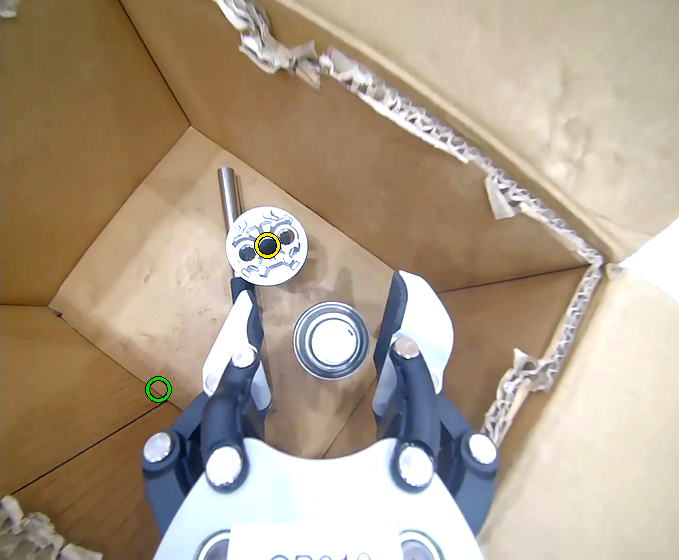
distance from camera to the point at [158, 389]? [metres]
0.218 m
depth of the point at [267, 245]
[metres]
0.190 m
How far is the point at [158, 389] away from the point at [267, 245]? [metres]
0.158 m
